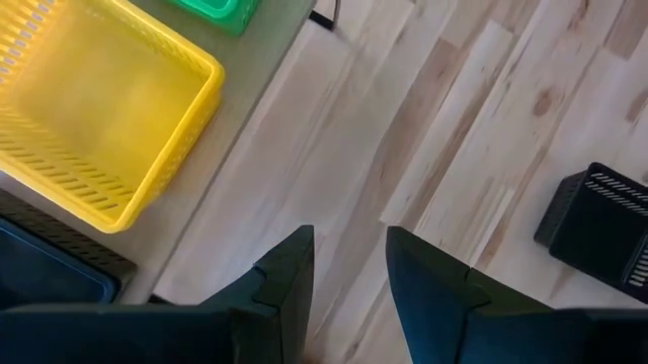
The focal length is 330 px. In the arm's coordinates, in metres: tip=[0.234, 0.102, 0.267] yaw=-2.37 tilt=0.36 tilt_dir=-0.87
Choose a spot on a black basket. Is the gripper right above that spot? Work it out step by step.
Black basket: at (592, 226)
Going straight down, the gripper lands at: (329, 203)
Gap right in the picture ≈ 0.329 m
Gap up in the picture ≈ -0.029 m
Picture right, in the arm's axes = (cos(yaw), sin(yaw)) = (cos(-2.37), sin(-2.37)) = (-0.717, -0.697)
Picture up, in the arm's axes = (-sin(yaw), cos(yaw)) = (0.697, -0.717)
Move = gap right × picture right + gap up × picture up = 0.329 × (-0.717, -0.697) + (-0.029) × (0.697, -0.717) = (-0.256, -0.209) m
Goal = tip + move = (0.234, 0.102) + (-0.256, -0.209) = (-0.022, -0.107) m
Length of the move = √((-0.256)² + (-0.209)²) = 0.330 m
Lined up (within 0.02 m)? 0.330 ≥ 0.02, so no
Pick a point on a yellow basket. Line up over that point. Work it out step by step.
Yellow basket: at (111, 84)
Going straight down, the gripper lands at: (329, 203)
Gap right in the picture ≈ -0.168 m
Gap up in the picture ≈ 0.097 m
Picture right, in the arm's axes = (cos(yaw), sin(yaw)) = (cos(-2.37), sin(-2.37)) = (-0.717, -0.697)
Picture up, in the arm's axes = (-sin(yaw), cos(yaw)) = (0.697, -0.717)
Move = gap right × picture right + gap up × picture up = -0.168 × (-0.717, -0.697) + 0.097 × (0.697, -0.717) = (0.188, 0.048) m
Goal = tip + move = (0.234, 0.102) + (0.188, 0.048) = (0.422, 0.150) m
Length of the move = √(0.188² + 0.048²) = 0.194 m
Lined up to begin with (within 0.02 m)? 0.194 ≥ 0.02, so no
